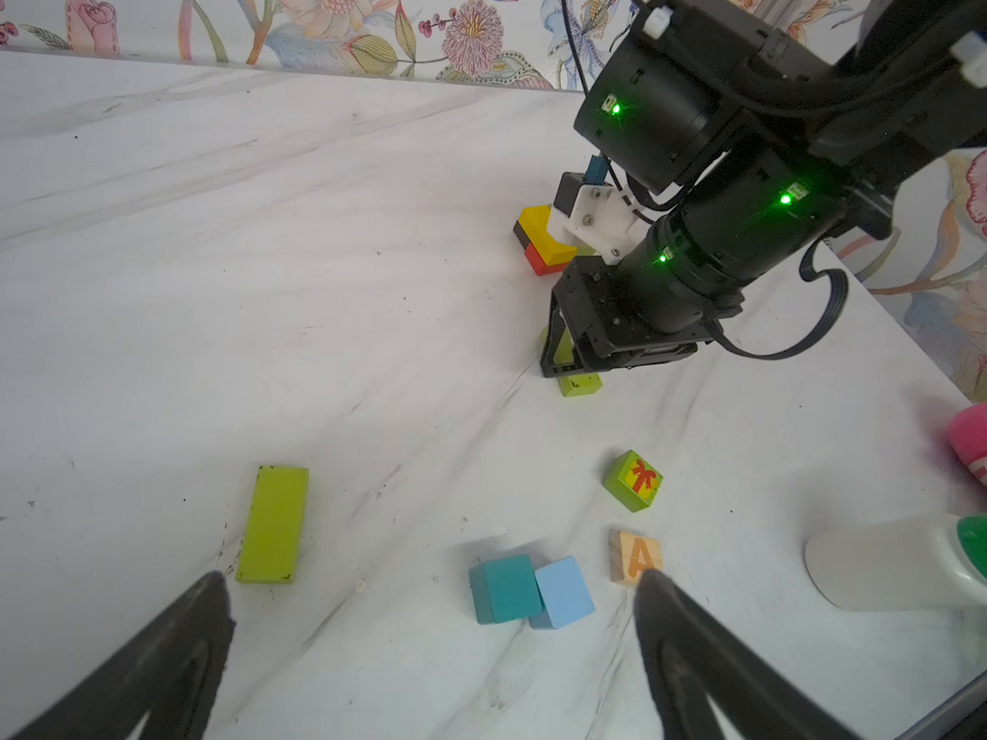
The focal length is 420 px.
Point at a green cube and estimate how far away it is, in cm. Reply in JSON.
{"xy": [281, 484], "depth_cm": 25.4}
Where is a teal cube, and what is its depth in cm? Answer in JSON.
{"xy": [507, 599], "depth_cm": 23.4}
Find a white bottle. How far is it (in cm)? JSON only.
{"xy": [902, 576], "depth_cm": 26.5}
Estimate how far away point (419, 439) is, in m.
0.302
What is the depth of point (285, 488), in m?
0.253
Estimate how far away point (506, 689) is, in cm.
23.8
